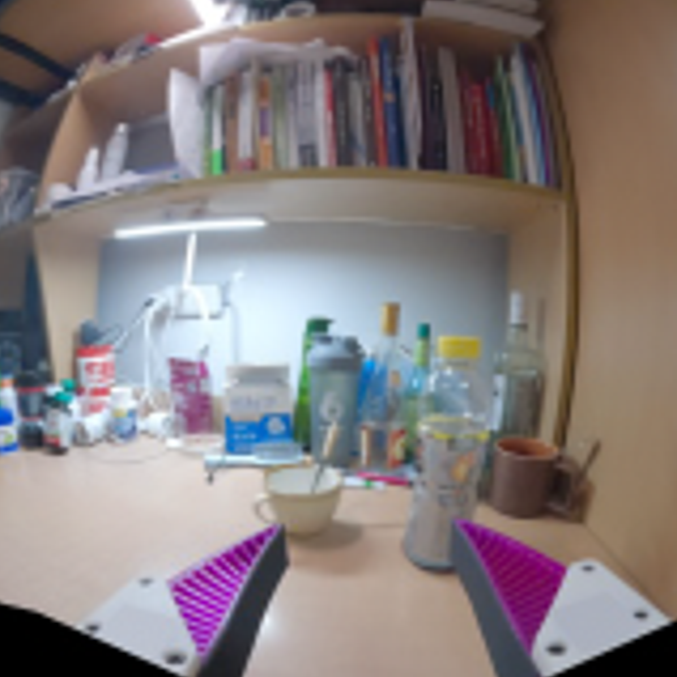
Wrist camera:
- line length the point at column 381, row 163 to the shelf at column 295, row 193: 6.0 in
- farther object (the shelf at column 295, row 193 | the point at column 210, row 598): the shelf at column 295, row 193
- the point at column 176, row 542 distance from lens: 13.9 in
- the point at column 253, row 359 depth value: 36.0 in
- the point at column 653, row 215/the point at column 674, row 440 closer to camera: the point at column 674, row 440
